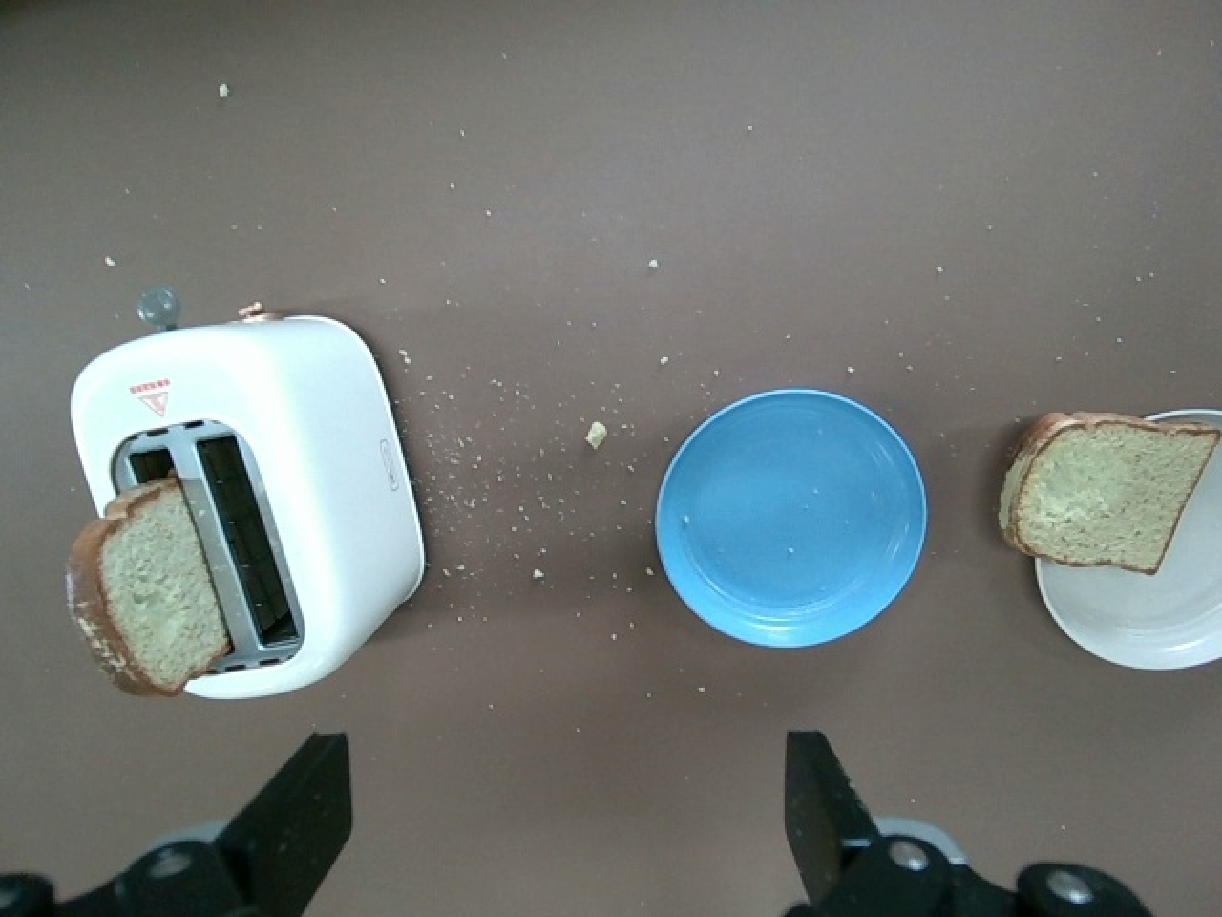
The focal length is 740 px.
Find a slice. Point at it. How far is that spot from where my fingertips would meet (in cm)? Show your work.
Where the fingertips would meet: pixel (570, 746), depth ≈ 16.4 cm
Slice: pixel (142, 597), depth ≈ 38.1 cm
Forward = object depth − fingertip depth = 38.1 − 16.4 = 21.7 cm
Right of the fingertips ≈ -23.6 cm
Down from the fingertips ≈ 0.5 cm
Straight-line distance = √(forward² + right² + down²) = √(21.7² + (-23.6)² + 0.5²) = 32.1 cm
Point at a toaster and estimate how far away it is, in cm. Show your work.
Pixel: (264, 409)
Edge pixels: (205, 327), (307, 685)
Size in the image = √((307 − 205)² + (685 − 327)²) = 372 px
Real size ≈ 21.4 cm
Distance from the camera = focal length × real size / size in the image = 740 × 21.4 / 372 = 42.6 cm
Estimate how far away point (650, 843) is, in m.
0.633
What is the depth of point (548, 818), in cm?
63.4
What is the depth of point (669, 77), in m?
0.503
